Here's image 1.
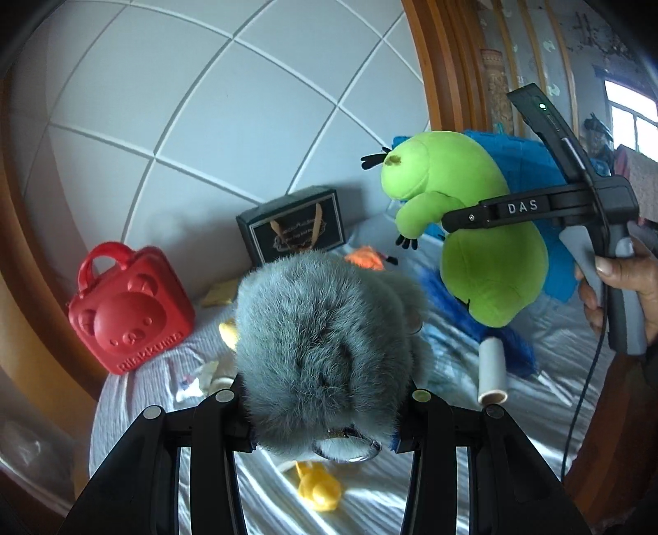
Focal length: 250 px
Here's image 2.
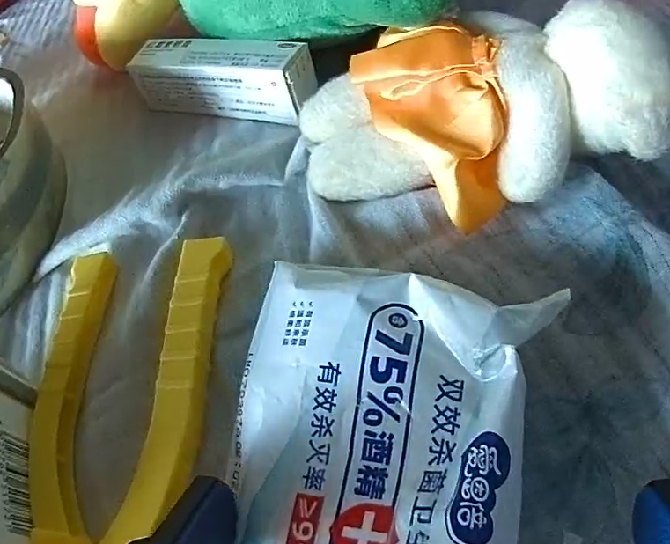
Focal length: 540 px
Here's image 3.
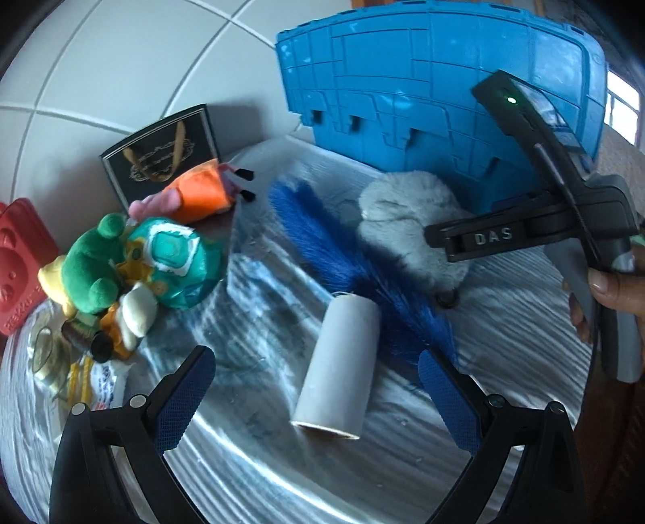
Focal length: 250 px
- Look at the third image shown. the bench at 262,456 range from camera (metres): 0.142
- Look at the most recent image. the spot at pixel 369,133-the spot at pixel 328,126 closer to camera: spot at pixel 369,133
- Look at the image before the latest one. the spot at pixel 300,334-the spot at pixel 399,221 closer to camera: spot at pixel 300,334
